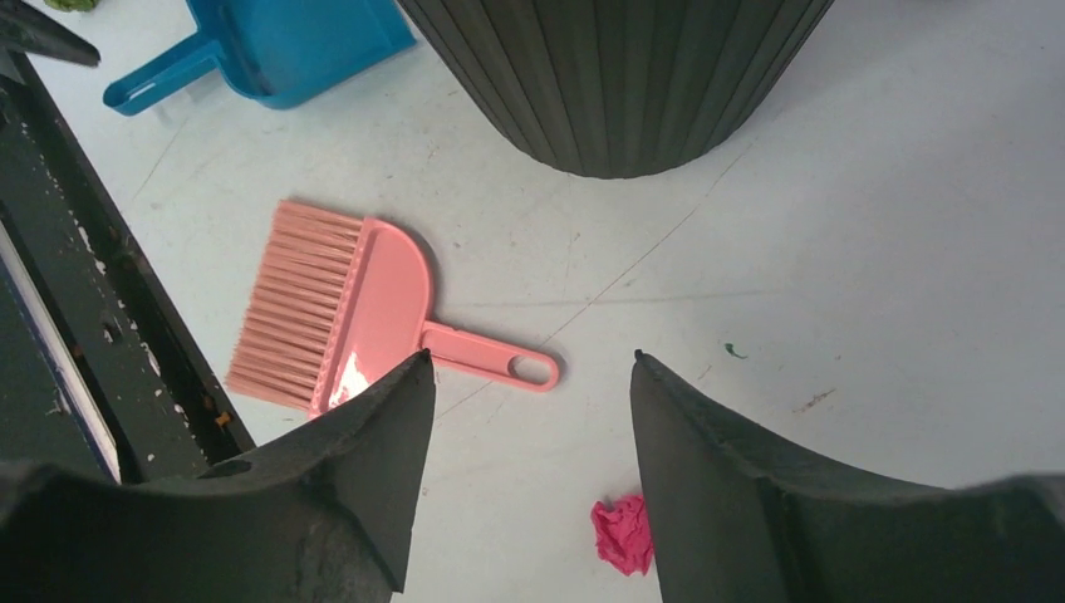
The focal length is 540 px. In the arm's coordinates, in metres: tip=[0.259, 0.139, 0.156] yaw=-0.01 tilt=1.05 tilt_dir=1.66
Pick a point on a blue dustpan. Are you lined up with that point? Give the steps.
Blue dustpan: at (286, 47)
Going straight down, the gripper lands at: (575, 372)
Gap right in the picture ≈ -0.185 m
Gap up in the picture ≈ 0.207 m
Picture right, in the arm's axes = (cos(yaw), sin(yaw)) = (cos(-0.01), sin(-0.01)) = (1.000, -0.010)
Picture up, in the arm's axes = (-sin(yaw), cos(yaw)) = (0.010, 1.000)
Move = gap right * picture right + gap up * picture up = -0.185 * (1.000, -0.010) + 0.207 * (0.010, 1.000) = (-0.183, 0.209) m
New position = tip + move = (0.259, 0.139) + (-0.183, 0.209) = (0.076, 0.348) m
Distance to move = sqrt((-0.183)^2 + 0.209^2) = 0.278 m
Lined up (within 0.02 m)? 0.278 >= 0.02, so no
